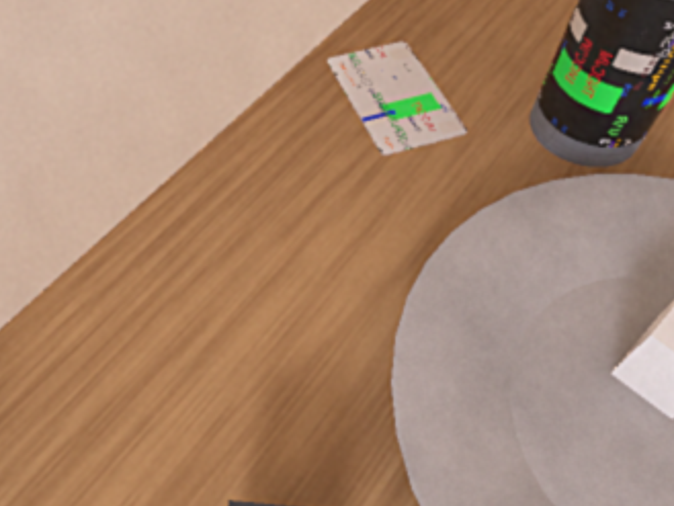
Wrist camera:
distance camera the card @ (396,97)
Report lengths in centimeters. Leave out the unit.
39.1

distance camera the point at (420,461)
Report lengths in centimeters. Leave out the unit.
24.5

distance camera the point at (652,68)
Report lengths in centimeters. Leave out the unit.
31.6

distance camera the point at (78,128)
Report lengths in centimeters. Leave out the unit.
140.7

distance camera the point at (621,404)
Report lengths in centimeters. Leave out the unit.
28.1

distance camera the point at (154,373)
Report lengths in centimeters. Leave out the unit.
27.6

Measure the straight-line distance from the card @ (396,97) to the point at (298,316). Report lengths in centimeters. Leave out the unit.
16.1

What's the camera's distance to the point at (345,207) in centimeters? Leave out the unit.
34.0

